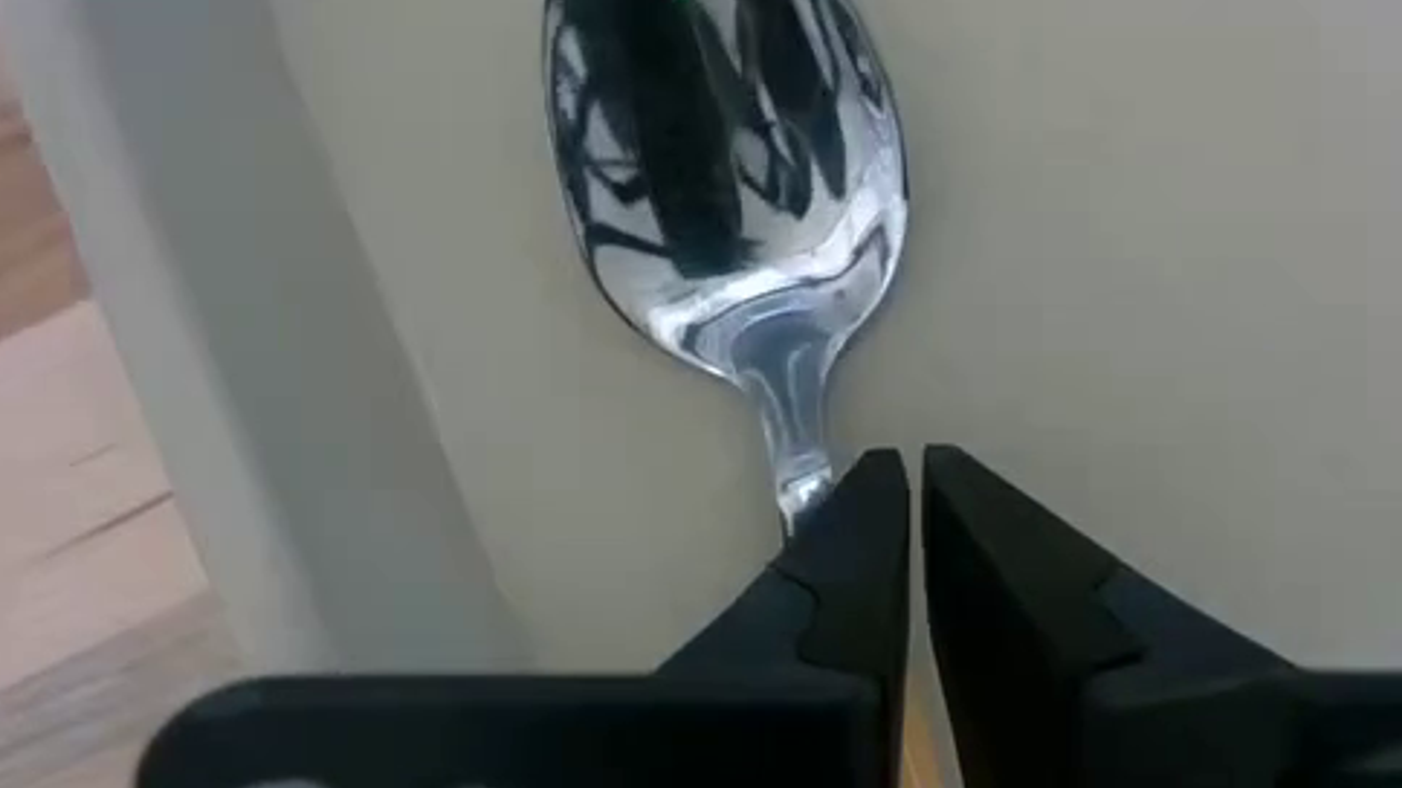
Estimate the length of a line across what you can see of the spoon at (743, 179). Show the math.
Physical span ≈ 4.4 cm
Edges: (573, 230), (901, 132)
Span in the image = √((901 - 573)² + (230 - 132)²) = 342 px
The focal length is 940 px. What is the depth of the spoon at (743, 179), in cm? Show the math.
Distance = focal length · physical span / span in the image = 940 · 4.4 / 342 = 12.1 cm
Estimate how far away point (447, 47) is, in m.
0.130
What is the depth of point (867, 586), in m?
0.070
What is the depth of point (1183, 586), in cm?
11.9
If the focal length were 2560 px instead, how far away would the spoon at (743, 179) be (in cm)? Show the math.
Distance = focal length · physical span / span in the image = 2560 · 4.4 / 342 = 32.9 cm
